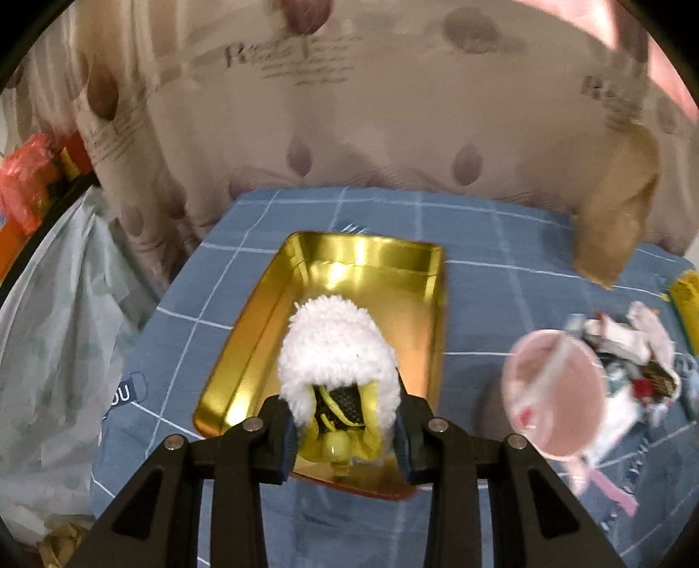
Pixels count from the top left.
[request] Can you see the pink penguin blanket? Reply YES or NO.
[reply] NO
[request] Tell me: the fleecy white slipper or point (339,263), which is nearer the camera?
[reply] Pretty sure it's the fleecy white slipper.
[request] Find a gold tin and give the pixel.
[reply] (393,271)
[request] Do you think point (416,442) or point (170,320) is closer to the camera?
[reply] Going with point (416,442).
[request] Distance to point (527,199) exceeds distance to point (367,244) by how much?
[reply] About 8.4 cm.
